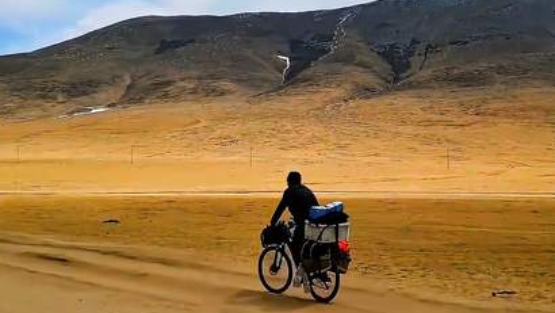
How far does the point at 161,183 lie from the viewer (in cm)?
4699

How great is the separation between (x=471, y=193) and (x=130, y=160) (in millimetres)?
40874

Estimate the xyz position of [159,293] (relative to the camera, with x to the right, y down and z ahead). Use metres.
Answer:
(-2.04, 2.35, 12.42)

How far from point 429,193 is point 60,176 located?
93.1 feet

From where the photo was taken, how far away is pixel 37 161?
226 ft

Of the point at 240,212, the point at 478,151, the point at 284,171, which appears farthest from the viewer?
the point at 478,151

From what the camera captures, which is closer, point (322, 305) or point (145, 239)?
point (322, 305)

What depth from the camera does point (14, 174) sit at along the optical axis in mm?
55051

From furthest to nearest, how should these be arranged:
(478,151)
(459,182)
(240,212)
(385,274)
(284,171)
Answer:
(478,151) → (284,171) → (459,182) → (240,212) → (385,274)

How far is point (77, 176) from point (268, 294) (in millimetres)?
42534

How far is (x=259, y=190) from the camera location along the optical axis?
40.8 metres

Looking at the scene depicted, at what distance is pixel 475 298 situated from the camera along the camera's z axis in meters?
12.0

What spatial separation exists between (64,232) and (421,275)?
1136 cm

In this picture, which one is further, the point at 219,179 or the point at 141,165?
the point at 141,165

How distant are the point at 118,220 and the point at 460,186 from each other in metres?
25.2

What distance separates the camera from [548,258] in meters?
15.9

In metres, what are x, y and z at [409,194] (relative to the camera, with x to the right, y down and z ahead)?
(6.64, 1.91, 36.04)

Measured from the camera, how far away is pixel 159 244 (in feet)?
59.8

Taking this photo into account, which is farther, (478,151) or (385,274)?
(478,151)

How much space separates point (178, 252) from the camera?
16.9 m

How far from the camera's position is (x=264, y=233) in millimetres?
12697

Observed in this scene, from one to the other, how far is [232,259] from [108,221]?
8.52 m

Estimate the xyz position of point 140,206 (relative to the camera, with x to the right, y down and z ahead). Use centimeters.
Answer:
(-553, 202, 2896)
